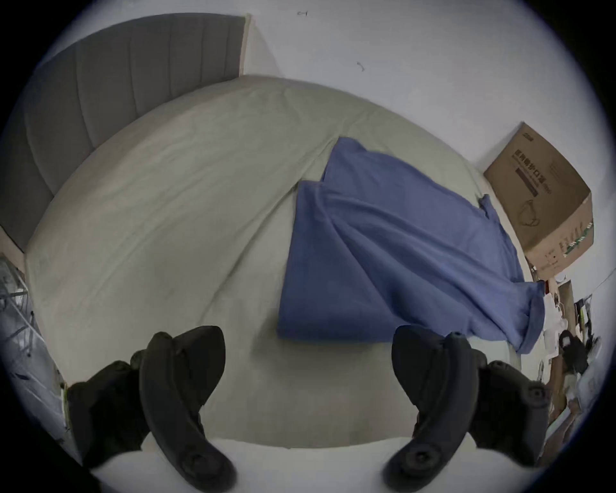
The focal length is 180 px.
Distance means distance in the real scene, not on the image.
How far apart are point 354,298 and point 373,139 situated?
36.6 centimetres

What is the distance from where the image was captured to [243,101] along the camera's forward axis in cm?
34.9

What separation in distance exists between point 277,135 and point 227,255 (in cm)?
23.0

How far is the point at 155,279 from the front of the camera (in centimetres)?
12.2

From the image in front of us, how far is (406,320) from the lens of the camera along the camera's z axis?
153 millimetres

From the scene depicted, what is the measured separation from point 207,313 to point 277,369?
68 millimetres

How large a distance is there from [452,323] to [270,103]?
55.6cm

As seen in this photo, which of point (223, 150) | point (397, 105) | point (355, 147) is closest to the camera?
point (223, 150)

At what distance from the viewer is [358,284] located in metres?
0.160

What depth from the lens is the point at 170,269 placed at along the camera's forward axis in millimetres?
131

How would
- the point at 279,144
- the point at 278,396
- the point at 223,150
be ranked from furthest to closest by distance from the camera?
the point at 279,144 > the point at 223,150 > the point at 278,396

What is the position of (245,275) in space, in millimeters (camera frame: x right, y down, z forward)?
(-52, 23, 145)

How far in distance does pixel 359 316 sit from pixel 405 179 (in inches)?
10.43

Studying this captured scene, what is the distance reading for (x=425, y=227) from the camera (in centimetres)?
22.6

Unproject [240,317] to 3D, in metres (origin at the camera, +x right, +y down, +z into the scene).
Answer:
(-0.052, 0.054, 0.127)

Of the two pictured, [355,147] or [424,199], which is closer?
[424,199]

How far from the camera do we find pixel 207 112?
0.292 meters

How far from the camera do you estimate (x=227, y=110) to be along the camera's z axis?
0.306 meters

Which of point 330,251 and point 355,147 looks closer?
point 330,251

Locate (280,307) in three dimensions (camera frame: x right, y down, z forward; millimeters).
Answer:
(-22, 48, 139)

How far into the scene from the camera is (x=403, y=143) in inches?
15.75

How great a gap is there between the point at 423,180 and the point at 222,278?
382 millimetres
